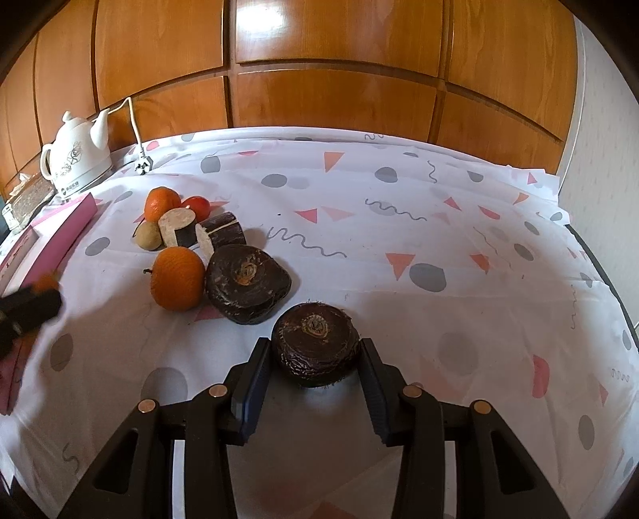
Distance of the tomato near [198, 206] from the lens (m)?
0.199
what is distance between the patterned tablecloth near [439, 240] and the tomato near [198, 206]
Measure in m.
0.224
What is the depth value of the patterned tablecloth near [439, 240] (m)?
0.205
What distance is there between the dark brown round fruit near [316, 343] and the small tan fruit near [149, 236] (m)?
0.165
